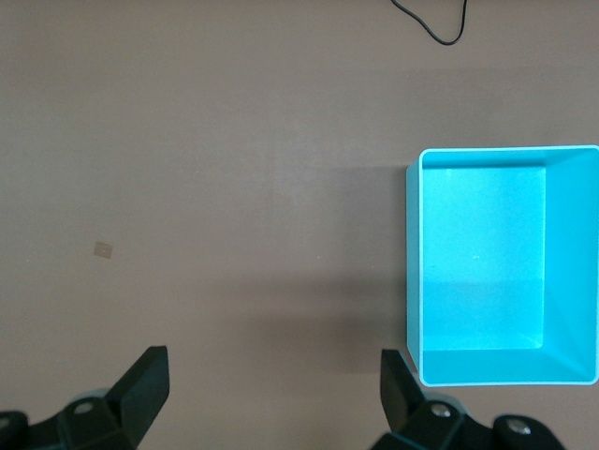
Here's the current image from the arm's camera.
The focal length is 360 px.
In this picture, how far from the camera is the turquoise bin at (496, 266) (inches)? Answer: 22.8
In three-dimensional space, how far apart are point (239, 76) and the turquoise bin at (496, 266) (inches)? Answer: 20.2
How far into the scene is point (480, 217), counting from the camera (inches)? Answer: 22.7
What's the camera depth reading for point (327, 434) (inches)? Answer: 23.5
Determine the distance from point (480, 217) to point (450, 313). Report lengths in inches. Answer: 6.4
